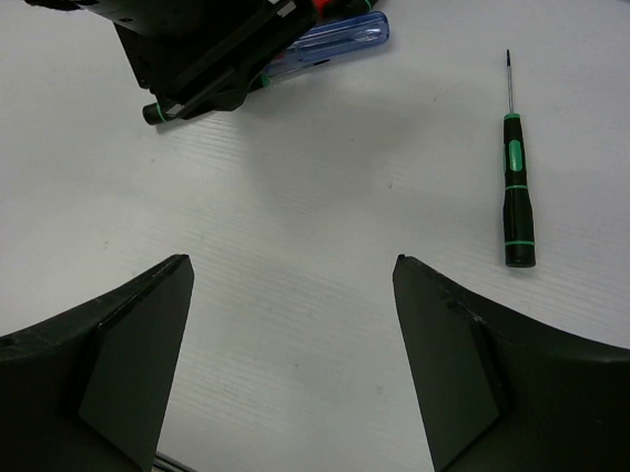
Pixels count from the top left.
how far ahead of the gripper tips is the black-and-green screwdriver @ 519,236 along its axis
About 72 millimetres.
